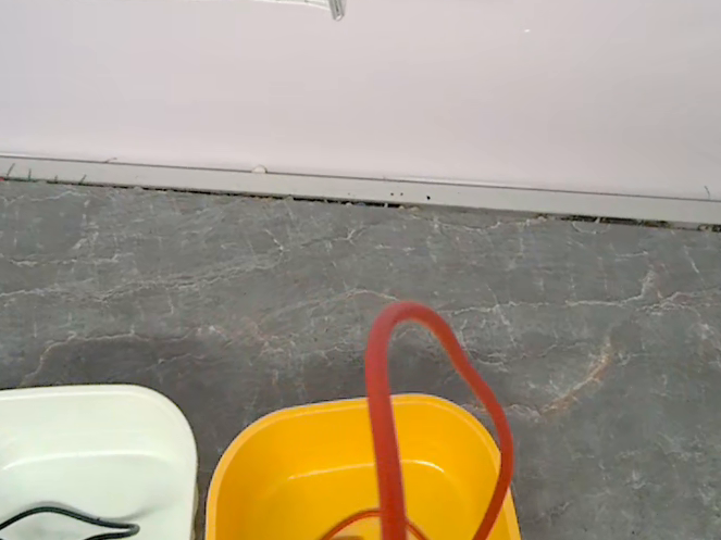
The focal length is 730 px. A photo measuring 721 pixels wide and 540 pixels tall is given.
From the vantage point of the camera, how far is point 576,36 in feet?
1.601

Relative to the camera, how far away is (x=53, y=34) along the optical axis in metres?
0.531

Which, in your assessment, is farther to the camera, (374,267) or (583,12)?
(374,267)

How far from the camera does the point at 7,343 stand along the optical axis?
528 mm

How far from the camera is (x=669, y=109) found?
0.533 meters

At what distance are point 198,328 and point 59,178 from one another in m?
0.189

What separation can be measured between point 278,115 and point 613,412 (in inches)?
12.66

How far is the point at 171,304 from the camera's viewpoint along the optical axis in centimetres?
54.2

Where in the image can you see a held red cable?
(386, 443)

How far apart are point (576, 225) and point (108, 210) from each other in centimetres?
37.1

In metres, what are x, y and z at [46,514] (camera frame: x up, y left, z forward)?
(-0.137, 0.190, 0.465)

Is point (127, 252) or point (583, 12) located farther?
point (127, 252)

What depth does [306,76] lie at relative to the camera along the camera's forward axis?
539mm

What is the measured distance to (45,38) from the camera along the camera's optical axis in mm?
535

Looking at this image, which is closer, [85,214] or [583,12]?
[583,12]

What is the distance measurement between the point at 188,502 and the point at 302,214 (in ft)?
0.790

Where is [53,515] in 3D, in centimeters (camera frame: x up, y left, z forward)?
(-13.8, 18.6, 46.4)

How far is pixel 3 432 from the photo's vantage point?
456mm
